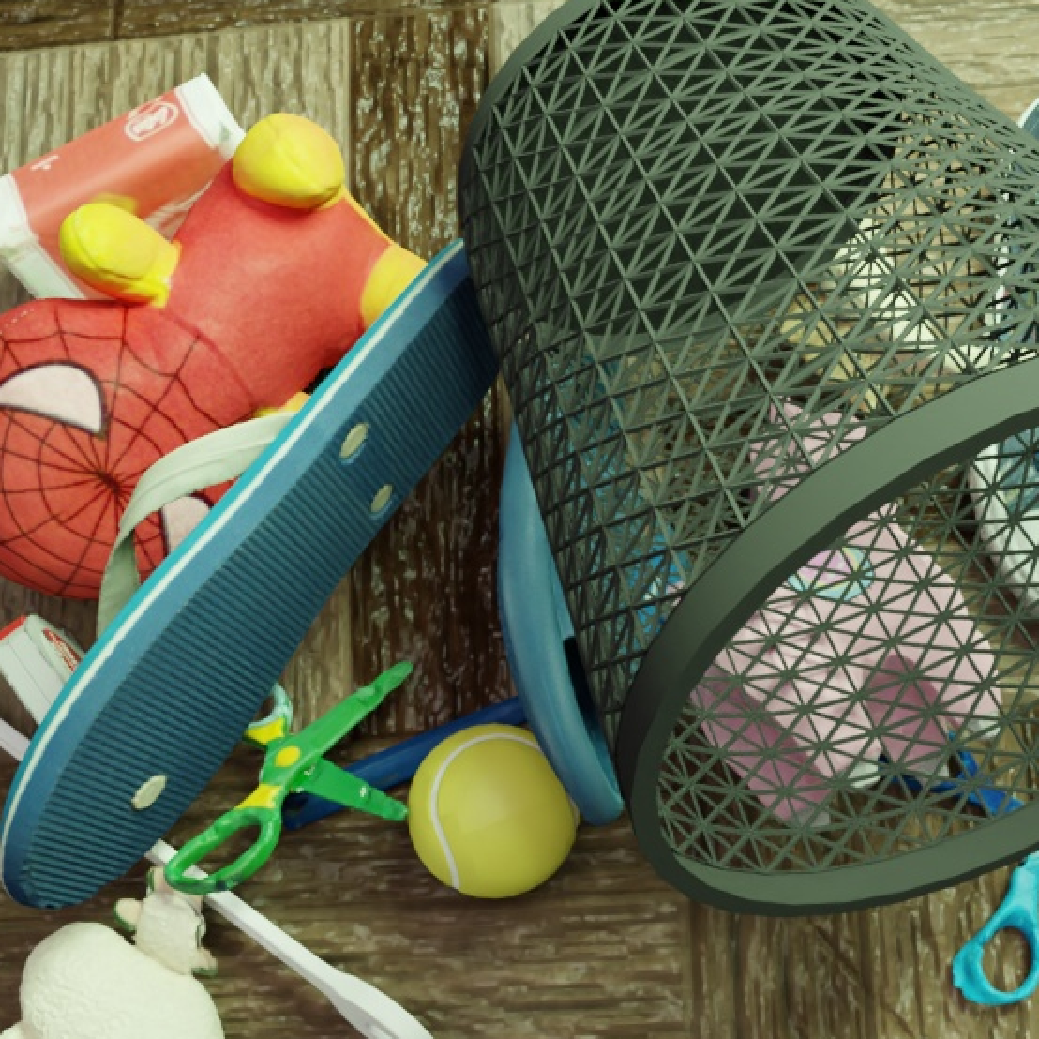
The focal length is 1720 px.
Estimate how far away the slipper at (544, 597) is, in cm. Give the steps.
Opposite edges: (604, 399), (604, 824)
True span across the view ≈ 15.9 cm
Span in the image = 824 - 399 = 425 px
Depth = focal length * true span / span in the image = 1720 * 15.9 / 425 = 64.3 cm
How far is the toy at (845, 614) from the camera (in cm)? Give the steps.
Opposite edges: (750, 443), (940, 772)
True span across the view ≈ 14.2 cm
Span in the image = sqrt((940 - 750)^2 + (772 - 443)^2) = 380 px
Depth = focal length * true span / span in the image = 1720 * 14.2 / 380 = 64.3 cm
